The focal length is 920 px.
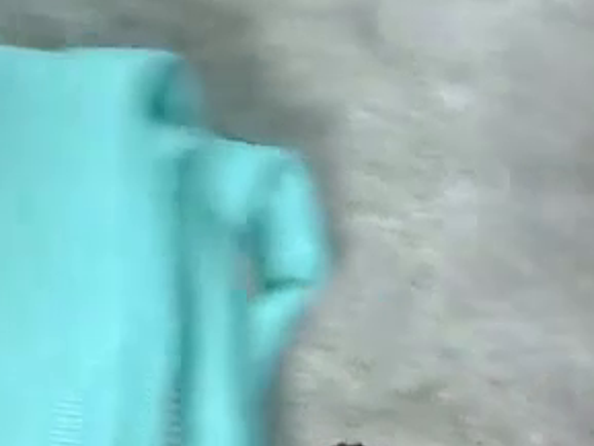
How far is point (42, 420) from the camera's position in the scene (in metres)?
0.188

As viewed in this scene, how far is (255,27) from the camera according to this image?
201 millimetres

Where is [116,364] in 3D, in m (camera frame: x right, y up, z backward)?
(-0.035, -0.028, -0.186)

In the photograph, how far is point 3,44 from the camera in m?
0.205

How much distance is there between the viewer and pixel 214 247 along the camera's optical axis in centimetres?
18.9

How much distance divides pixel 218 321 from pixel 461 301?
5.3cm

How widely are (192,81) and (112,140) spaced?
24 mm

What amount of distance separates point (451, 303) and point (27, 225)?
87 millimetres

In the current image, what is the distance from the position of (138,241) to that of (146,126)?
0.022 meters

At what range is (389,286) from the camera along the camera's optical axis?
7.92 inches

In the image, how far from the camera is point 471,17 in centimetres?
19.8

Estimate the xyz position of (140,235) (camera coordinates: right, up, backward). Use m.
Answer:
(-0.030, -0.003, -0.186)

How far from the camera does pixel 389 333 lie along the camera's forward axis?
20.1 centimetres

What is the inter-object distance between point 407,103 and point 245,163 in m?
0.038

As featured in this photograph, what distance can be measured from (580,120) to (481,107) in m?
0.021

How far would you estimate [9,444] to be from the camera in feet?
0.621

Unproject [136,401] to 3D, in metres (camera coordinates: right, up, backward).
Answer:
(-0.031, -0.035, -0.185)

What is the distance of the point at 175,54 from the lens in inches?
7.96
